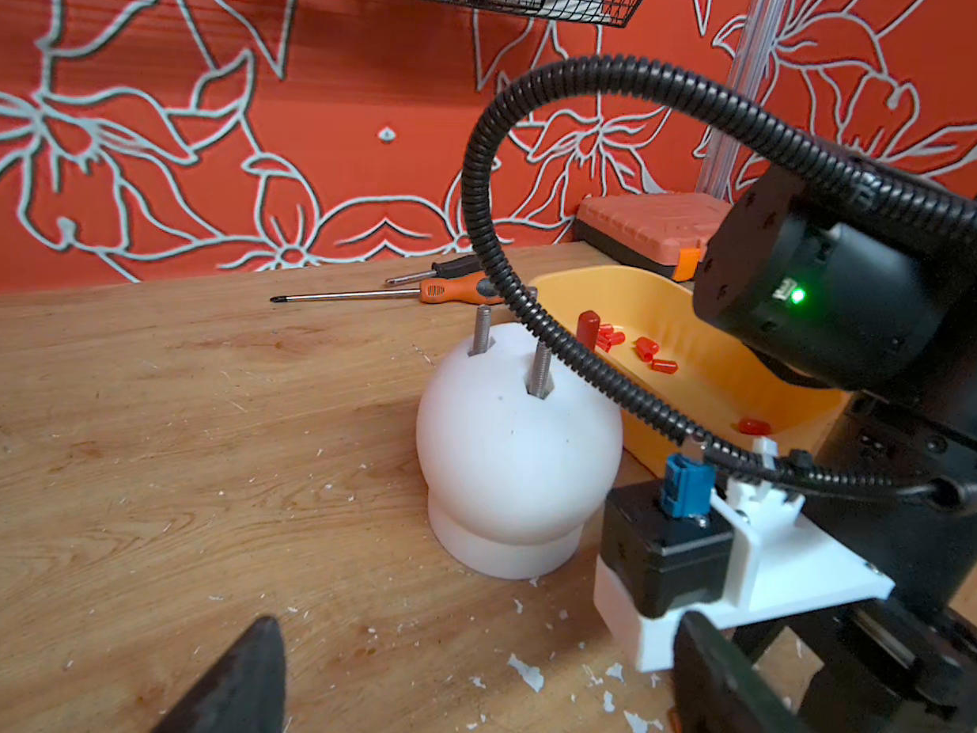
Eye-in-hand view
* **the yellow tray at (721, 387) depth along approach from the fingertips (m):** 0.347
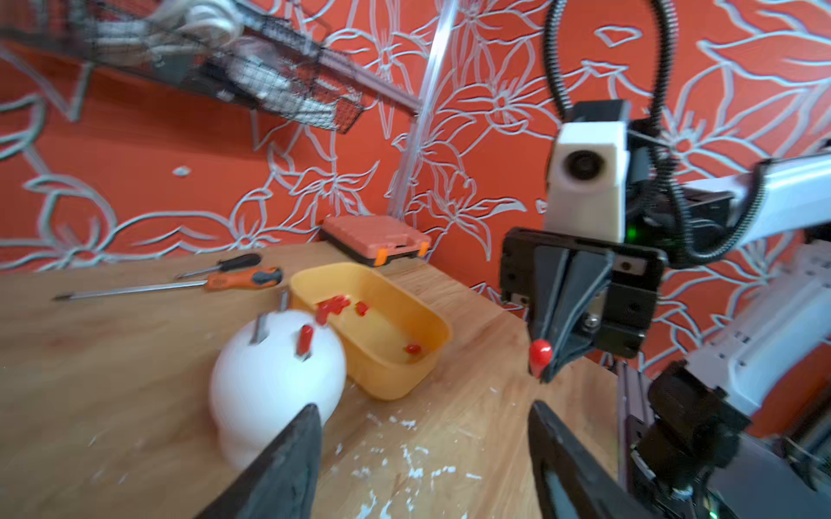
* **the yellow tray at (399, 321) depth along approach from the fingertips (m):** 0.343
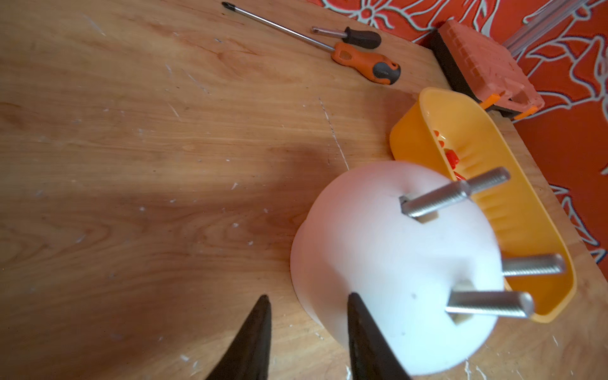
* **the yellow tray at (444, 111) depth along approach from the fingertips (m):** 0.257
